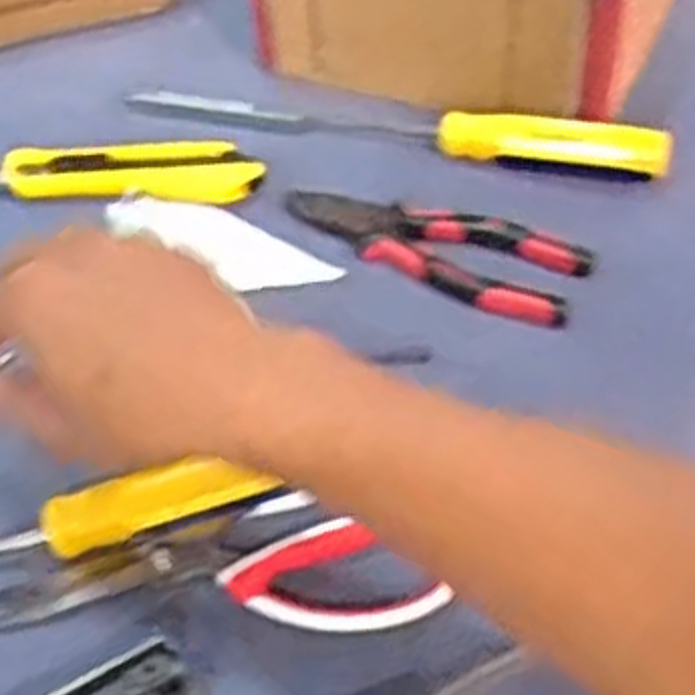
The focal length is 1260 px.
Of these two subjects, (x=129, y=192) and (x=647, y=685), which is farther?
(x=129, y=192)

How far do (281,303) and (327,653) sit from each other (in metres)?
0.20

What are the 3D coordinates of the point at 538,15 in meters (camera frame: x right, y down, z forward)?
(0.097, -0.168, 0.633)

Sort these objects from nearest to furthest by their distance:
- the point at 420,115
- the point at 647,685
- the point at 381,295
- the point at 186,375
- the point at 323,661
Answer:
the point at 647,685, the point at 186,375, the point at 323,661, the point at 381,295, the point at 420,115

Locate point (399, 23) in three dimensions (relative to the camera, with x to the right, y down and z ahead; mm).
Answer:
(28, -176, 679)

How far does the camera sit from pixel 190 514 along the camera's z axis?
19.64 inches

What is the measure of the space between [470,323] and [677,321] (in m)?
0.10

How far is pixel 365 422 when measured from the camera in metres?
0.39

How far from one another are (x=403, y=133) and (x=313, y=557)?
0.28 metres

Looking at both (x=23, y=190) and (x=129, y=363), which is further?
(x=23, y=190)

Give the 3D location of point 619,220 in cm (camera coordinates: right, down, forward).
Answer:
(13.5, -6.3, 63.0)

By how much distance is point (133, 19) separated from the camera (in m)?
0.78

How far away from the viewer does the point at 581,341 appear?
0.59 m

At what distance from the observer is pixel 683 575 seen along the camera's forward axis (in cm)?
36.5

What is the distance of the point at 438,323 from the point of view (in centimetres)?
60.7

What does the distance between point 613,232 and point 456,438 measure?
27.1cm

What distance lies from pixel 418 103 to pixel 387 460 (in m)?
0.37

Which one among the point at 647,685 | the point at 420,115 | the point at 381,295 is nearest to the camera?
the point at 647,685

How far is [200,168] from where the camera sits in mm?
647

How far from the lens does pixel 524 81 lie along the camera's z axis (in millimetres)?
670

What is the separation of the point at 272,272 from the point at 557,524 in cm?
28.9

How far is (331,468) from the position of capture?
0.40 meters
